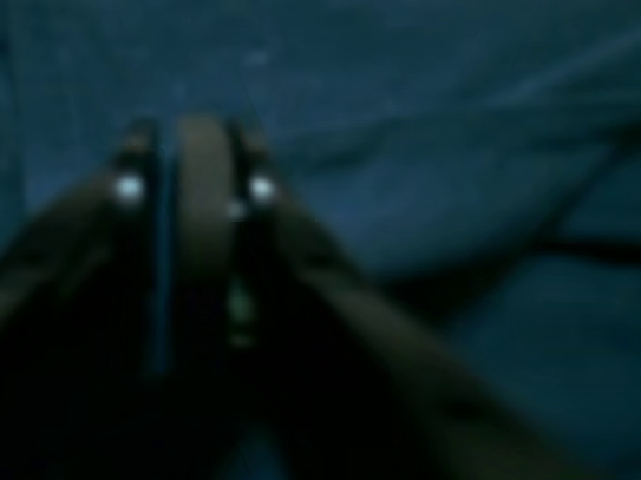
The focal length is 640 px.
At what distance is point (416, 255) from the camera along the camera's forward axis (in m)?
0.171

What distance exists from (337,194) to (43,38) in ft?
0.301

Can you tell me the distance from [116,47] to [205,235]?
0.093m

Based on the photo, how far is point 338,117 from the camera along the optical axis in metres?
0.178

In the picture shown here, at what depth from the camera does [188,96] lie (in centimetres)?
17.0

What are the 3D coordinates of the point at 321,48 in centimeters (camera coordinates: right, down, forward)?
(0.0, -5.4, 18.1)

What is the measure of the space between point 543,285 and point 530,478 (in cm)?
13.0

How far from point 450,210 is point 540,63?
54 mm

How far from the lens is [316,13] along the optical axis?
18.2 centimetres

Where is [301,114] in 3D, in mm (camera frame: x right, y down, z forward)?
(-6, -34, 176)

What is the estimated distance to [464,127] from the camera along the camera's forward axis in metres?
0.182

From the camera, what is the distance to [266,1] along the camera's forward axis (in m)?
0.179

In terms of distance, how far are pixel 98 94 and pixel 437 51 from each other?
0.095m

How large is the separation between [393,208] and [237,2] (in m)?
0.072

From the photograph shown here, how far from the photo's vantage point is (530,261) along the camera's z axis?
0.185 meters

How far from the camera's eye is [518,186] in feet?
0.592

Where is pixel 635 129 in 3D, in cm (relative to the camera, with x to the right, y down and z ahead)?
(8.2, -3.0, 19.2)

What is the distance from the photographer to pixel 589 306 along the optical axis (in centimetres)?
18.5
